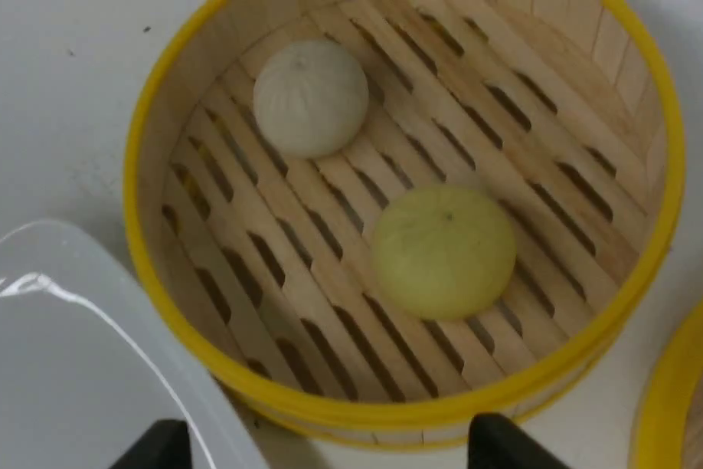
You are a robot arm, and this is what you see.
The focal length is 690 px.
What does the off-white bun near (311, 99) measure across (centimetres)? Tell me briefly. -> Something like 5.2 centimetres.
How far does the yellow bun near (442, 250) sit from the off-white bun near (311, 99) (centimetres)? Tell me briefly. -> Estimated: 9.2 centimetres.
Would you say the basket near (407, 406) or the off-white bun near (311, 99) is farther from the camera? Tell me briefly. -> The off-white bun is deeper.
